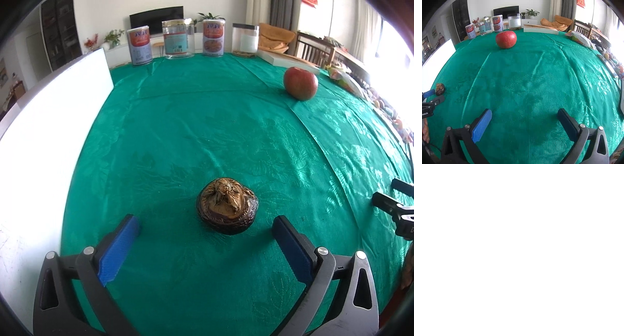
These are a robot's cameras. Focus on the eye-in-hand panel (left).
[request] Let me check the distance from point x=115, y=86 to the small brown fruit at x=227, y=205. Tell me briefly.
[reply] My estimate is 33.7 cm.
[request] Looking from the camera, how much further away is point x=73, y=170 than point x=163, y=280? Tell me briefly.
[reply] Something like 5.2 cm.
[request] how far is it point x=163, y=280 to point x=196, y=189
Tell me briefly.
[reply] That's roughly 7.6 cm.
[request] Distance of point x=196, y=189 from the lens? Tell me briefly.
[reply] Around 13.0 cm.
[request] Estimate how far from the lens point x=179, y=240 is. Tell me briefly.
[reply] Its depth is about 10.5 cm.
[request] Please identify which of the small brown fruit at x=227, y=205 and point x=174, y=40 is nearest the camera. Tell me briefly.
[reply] The small brown fruit at x=227, y=205 is in front.
